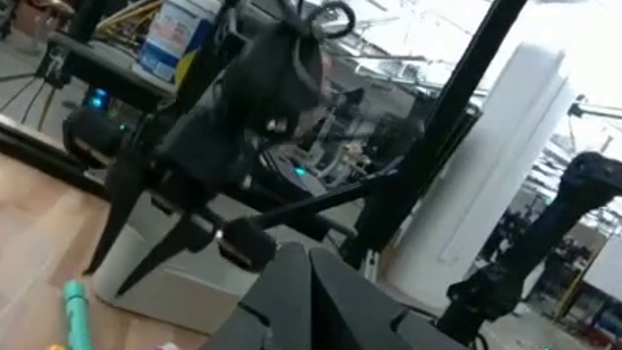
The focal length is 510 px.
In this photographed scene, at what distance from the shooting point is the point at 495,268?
2.931ft

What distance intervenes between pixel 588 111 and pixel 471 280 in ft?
11.920

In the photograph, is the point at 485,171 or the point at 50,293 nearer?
the point at 50,293

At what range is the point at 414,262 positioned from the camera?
3344 millimetres

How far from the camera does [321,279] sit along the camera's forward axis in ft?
0.290

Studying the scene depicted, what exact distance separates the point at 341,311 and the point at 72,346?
315 mm

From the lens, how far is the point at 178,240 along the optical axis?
36.3 centimetres

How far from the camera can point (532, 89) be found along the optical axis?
3.047 meters

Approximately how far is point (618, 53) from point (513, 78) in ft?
3.229

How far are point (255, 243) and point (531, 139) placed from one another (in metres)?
3.012

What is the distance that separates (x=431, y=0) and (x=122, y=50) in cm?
367.9

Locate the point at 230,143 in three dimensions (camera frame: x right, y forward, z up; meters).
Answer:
(-0.056, 0.346, 0.021)

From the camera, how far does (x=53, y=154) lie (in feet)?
1.914

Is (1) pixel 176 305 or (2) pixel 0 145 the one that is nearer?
(1) pixel 176 305

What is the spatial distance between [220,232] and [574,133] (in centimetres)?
431.8

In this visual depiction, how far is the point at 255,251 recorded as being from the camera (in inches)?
15.03

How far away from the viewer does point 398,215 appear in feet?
2.567

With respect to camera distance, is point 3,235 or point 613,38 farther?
point 613,38

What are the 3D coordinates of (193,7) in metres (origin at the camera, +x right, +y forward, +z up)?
(-0.186, 0.781, 0.264)

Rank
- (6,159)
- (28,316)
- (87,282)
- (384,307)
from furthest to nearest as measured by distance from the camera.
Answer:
(6,159) > (87,282) > (28,316) > (384,307)

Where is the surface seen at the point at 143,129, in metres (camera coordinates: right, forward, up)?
(-0.124, 0.364, 0.033)

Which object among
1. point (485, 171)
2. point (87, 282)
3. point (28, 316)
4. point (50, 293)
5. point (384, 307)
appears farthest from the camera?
point (485, 171)

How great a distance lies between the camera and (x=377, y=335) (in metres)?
0.069
